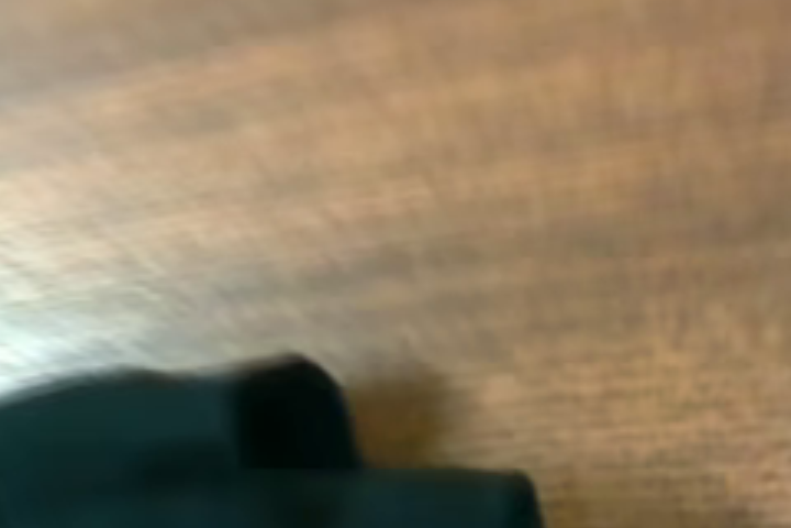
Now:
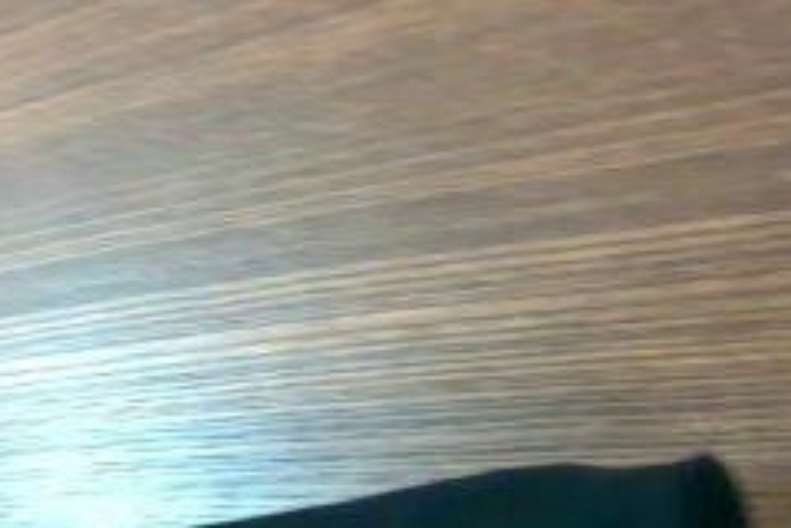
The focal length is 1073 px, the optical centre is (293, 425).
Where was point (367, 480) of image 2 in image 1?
out of view
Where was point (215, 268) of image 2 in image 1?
out of view
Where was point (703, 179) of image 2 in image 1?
out of view
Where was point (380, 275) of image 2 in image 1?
out of view
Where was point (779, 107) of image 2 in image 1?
out of view
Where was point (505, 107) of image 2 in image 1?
out of view
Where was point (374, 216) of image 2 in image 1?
out of view
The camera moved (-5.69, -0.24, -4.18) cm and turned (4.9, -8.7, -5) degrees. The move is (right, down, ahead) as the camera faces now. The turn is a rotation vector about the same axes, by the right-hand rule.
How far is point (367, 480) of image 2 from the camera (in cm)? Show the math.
In image 1: out of view, so can't triangulate
Depth ≈ 23.1 cm
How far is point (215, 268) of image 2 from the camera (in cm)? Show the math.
In image 1: out of view, so can't triangulate
Depth ≈ 26.4 cm
